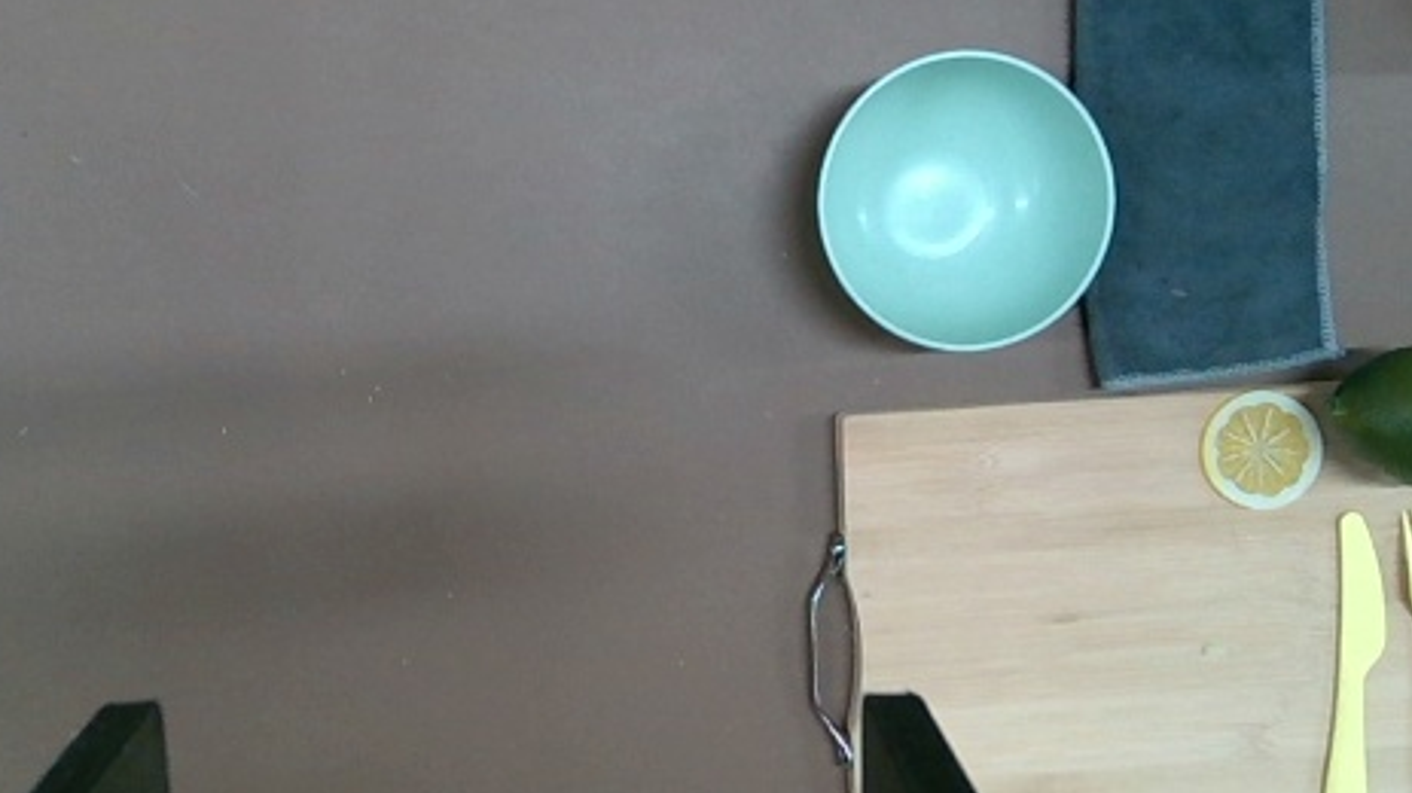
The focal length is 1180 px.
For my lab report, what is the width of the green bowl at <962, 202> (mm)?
133 millimetres
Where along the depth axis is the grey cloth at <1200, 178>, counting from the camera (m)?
0.57 metres, roughly.
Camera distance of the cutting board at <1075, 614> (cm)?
I'd say 57 centimetres.
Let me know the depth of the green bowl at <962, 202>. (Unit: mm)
It's about 564 millimetres away.
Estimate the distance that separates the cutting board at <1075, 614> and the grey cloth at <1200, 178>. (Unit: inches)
They're about 9 inches apart.
